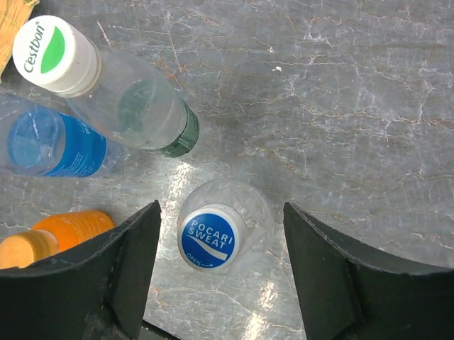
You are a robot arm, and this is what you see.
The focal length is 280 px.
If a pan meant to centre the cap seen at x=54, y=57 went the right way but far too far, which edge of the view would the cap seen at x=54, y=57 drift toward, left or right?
right
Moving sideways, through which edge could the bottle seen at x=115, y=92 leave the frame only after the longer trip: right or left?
right
